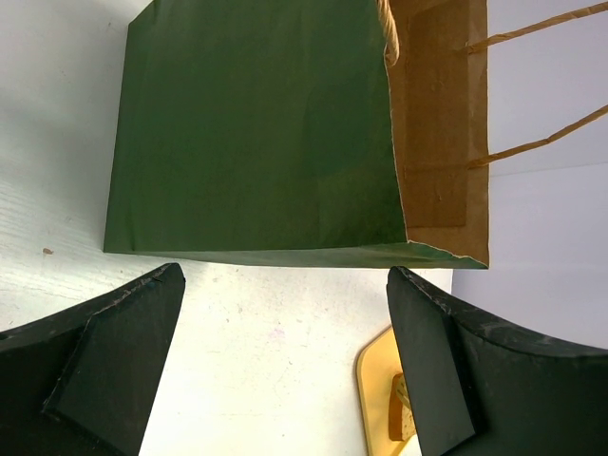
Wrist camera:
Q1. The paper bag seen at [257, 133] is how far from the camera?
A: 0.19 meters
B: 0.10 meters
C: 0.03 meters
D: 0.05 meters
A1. A

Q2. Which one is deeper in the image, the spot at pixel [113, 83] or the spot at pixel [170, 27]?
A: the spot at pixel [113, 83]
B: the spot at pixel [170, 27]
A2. A

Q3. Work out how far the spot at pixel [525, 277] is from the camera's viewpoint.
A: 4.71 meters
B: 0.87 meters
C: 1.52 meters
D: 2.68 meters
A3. B

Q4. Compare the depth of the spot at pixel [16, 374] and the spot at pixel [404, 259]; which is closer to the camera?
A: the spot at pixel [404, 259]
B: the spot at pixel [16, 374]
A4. B

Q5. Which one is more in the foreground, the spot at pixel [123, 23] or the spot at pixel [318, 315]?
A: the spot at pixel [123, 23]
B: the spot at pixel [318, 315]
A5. A

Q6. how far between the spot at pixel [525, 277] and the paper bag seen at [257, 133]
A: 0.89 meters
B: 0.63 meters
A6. A

